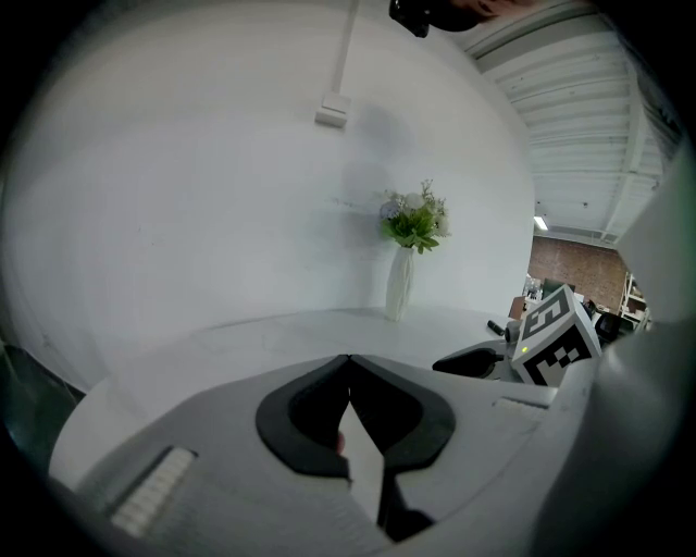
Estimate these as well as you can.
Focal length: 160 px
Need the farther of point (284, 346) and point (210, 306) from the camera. Point (210, 306).
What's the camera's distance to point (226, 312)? Roughly 15.2 inches.
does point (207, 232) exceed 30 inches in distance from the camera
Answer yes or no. No.
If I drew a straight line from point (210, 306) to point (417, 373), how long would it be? Roughly 19.8 inches.
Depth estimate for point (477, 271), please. Roughly 28.5 inches.
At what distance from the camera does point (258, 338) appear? Roughly 12.1 inches.
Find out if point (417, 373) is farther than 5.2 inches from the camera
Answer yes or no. No.
